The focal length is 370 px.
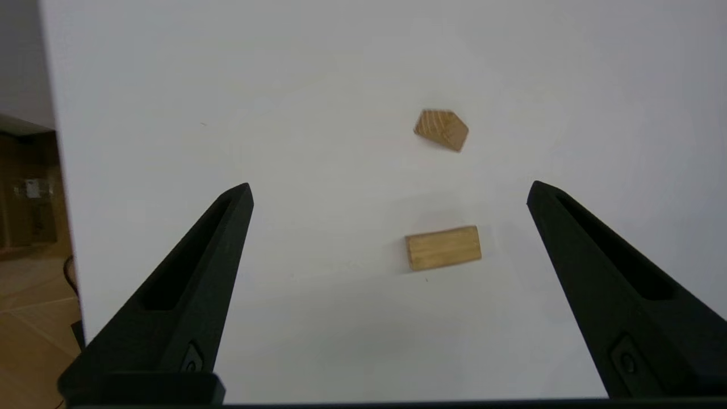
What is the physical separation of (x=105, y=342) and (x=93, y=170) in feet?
1.188

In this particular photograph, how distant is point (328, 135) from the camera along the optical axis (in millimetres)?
352

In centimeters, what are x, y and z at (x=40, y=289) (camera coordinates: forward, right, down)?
(108.4, -98.0, 24.0)

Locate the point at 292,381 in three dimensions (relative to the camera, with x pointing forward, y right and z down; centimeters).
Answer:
(33.6, -7.1, 15.9)

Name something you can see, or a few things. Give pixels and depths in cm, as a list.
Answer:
- arched block [443, 247]: 31.4 cm

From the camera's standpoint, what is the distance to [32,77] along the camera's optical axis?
25.99 inches

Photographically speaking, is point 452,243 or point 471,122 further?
point 471,122

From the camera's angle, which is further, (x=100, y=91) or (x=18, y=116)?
(x=18, y=116)

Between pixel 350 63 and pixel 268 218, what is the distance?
0.170 metres

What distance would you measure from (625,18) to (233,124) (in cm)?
40.1

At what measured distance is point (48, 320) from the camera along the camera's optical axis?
107.7cm

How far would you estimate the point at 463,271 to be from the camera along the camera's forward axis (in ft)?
1.124

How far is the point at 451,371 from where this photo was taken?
336mm

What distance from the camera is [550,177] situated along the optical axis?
34.9cm

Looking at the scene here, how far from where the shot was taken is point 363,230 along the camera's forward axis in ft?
1.133

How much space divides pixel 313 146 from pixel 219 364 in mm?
222

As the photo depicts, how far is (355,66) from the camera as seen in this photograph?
0.357 meters
